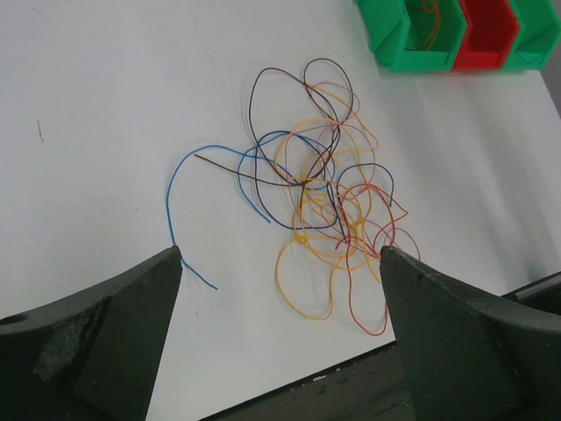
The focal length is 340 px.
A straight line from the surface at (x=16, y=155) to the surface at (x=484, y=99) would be 0.686 meters long.
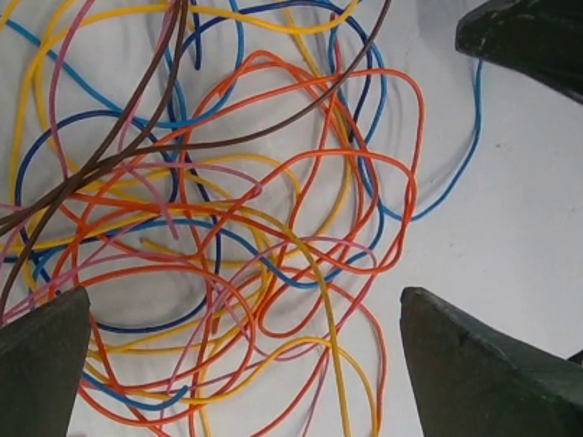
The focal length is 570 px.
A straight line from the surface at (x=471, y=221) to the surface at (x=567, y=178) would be 0.064 meters long.
